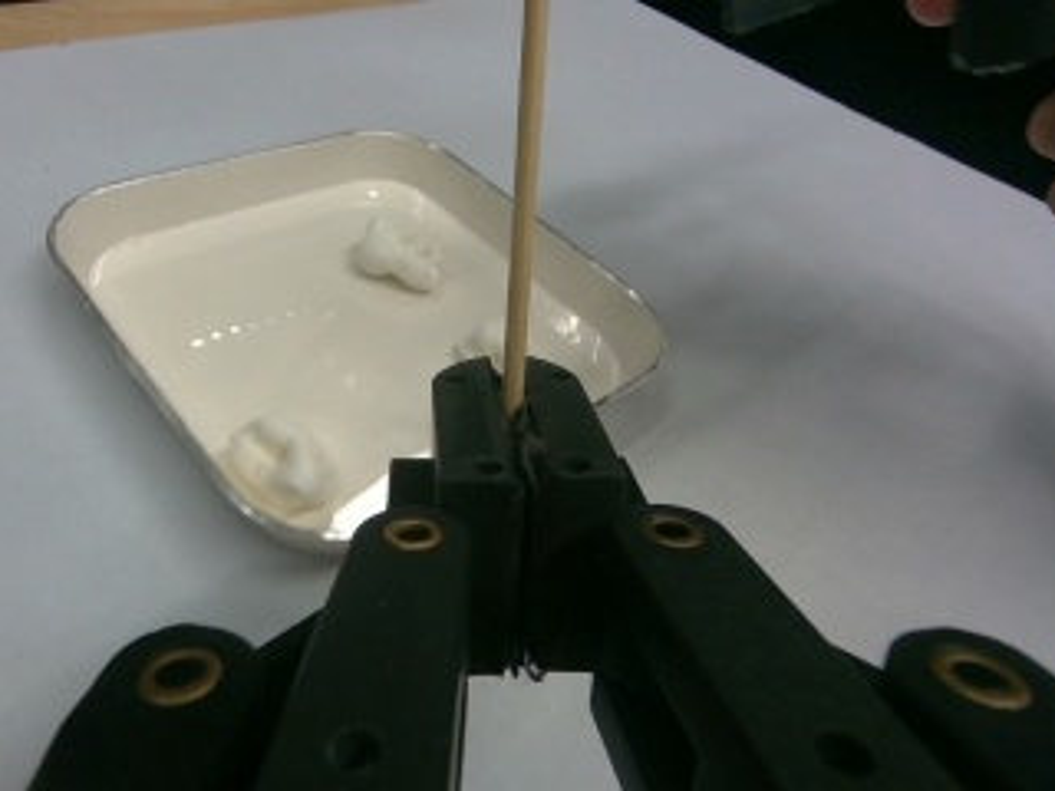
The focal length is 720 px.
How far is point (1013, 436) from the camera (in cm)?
25.7
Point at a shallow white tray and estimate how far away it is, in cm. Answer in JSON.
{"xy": [265, 334], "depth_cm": 21.5}
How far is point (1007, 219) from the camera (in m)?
0.392
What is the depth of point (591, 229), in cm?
29.6
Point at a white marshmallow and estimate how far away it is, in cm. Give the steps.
Pixel: (400, 255)
Endpoints: (362, 239), (439, 277)
Size in pixels = sqrt((439 - 362)^2 + (277 - 239)^2) = 86 px
True size: about 2.8 cm
Depth = focal length * true size / size in pixels = 720 * 2.8 / 86 = 23.4 cm
